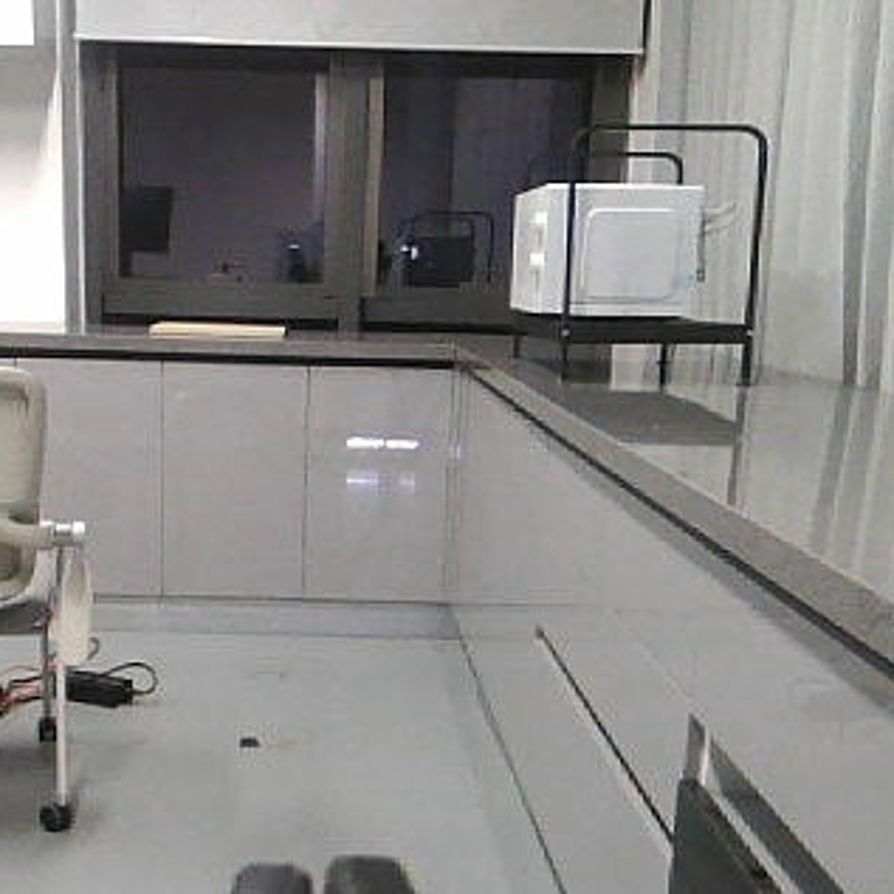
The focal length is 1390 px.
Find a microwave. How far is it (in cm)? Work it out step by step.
Location: (638, 232)
Opposite edges: (607, 184), (607, 314)
Size in the image = 314 − 184 = 130 px
Real size ≈ 23.4 cm
Distance from the camera = focal length × real size / size in the image = 1390 × 23.4 / 130 = 250.2 cm
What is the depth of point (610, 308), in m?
2.634
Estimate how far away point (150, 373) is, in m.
3.913
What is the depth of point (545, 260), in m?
2.743
